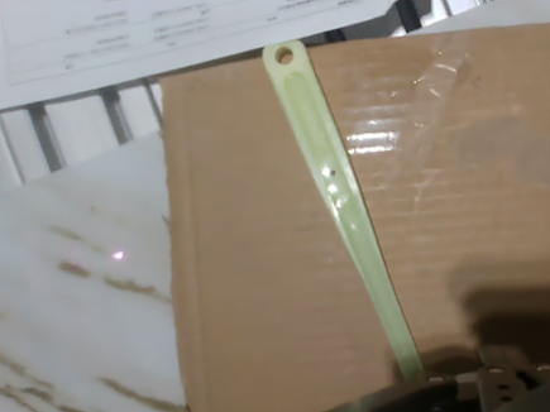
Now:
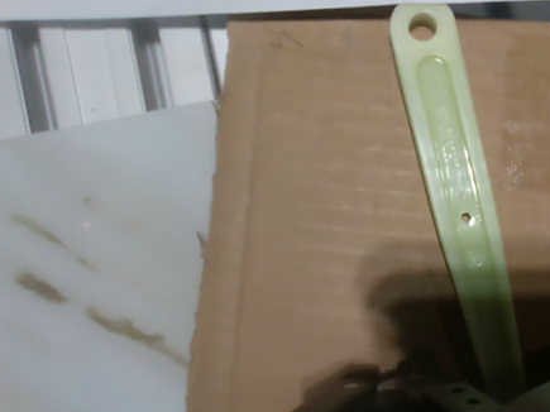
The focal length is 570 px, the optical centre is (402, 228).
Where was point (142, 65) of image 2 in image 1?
[112, 116]
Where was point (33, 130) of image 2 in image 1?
[52, 170]
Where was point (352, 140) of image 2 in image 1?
[251, 140]
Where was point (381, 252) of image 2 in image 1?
[282, 208]
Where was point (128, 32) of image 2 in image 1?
[99, 97]
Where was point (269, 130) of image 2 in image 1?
[198, 143]
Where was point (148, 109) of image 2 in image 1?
[121, 143]
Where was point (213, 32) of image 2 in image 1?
[151, 86]
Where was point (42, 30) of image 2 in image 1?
[46, 106]
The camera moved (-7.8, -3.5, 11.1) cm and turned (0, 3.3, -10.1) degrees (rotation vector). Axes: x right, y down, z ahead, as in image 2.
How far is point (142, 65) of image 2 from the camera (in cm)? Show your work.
Match in image 1: (112, 116)
Lens distortion: small
Without the rotation = (112, 116) rotated by (0, -3.3, 10.1) degrees = (95, 59)
Disparity in x = 95 - 142 = -47 px
Pixels from centre = 95 - 402 = -307 px
Depth = (focal length · move right - pixels from centre · move ahead) / disparity = (570 · (-7.8) - (-307) · 11.1) / (-47) = (-4446 - (-3407.7)) / (-47) = -1038.3 / (-47) = 22.1 cm
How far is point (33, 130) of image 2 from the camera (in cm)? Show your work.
Match in image 1: (52, 170)
Lens distortion: small
Without the rotation = (52, 170) rotated by (0, -3.3, 10.1) degrees = (22, 102)
Disparity in y = 102 - 130 = -28 px
Pixels from centre = 102 - 228 = -126 px
Depth = (focal length · move down - pixels from centre · move ahead) / disparity = (570 · (-3.5) - (-126) · 11.1) / (-28) = (-1995 - (-1398.6)) / (-28) = -596.4 / (-28) = 21.3 cm
